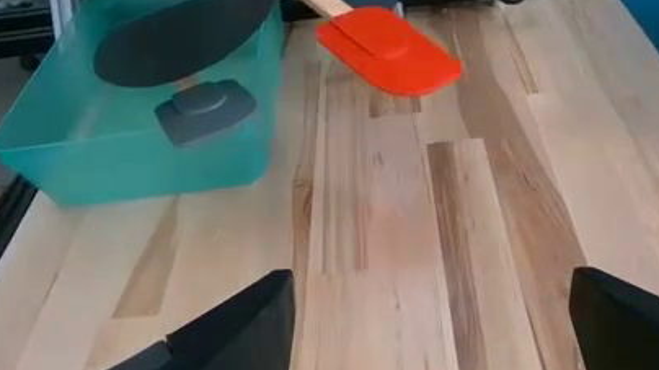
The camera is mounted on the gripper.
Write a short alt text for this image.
Spatula-like kitchen tools and a teal bin on a wooden work surface, seen from a gripper's camera.
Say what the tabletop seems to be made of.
It seems to be made of wood.
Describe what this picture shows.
A gripper's dark fingers reach over a striped wooden tabletop, where a teal plastic bin sits near dark and red spatula-like utensils.
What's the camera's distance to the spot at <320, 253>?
Approximately 35.6 centimeters.
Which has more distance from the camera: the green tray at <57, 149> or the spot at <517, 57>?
The spot at <517, 57>.
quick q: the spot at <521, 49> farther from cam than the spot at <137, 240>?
Yep.
